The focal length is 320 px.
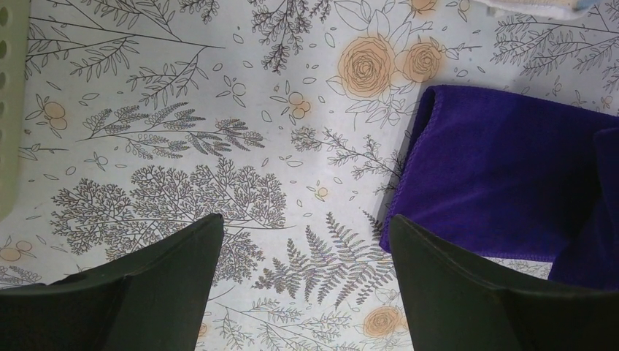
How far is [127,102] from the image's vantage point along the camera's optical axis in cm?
18.7

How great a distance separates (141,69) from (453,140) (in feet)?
0.712

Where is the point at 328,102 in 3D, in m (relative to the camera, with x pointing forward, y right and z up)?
(0.212, 0.012, 0.051)

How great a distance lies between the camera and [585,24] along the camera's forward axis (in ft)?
0.755

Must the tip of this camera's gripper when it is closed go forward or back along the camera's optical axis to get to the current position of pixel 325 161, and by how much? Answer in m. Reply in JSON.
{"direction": "forward", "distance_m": 0.079}

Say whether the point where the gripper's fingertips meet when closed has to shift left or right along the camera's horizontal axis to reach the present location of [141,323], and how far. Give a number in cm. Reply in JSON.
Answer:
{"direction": "left", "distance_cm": 4.0}

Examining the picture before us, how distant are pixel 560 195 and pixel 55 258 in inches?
15.97

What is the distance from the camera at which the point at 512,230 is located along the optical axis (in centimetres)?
28.3

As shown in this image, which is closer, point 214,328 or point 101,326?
point 101,326

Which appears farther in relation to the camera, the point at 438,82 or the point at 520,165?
the point at 520,165

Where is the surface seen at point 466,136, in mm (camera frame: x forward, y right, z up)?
(237, 118, 32)

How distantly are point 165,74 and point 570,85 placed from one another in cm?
30.0

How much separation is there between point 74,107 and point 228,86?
3.53 inches

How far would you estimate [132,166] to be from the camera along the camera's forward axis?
20.1cm

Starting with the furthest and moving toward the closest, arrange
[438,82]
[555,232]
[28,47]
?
[555,232], [438,82], [28,47]

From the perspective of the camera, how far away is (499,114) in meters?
0.234

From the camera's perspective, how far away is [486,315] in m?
0.067

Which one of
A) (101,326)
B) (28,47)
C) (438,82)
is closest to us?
(101,326)

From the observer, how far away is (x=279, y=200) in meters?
0.233

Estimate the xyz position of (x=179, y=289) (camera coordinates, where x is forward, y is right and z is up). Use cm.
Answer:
(9.9, -4.2, -3.5)

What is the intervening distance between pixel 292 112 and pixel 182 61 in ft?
0.240

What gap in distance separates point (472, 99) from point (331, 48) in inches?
4.25

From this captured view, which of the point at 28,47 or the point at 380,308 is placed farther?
the point at 380,308

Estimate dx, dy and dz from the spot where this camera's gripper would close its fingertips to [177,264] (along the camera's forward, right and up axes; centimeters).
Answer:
(-5.1, -3.9, -0.7)

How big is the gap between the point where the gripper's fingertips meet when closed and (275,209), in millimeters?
89

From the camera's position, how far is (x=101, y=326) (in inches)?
2.47

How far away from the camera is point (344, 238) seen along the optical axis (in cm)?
25.9
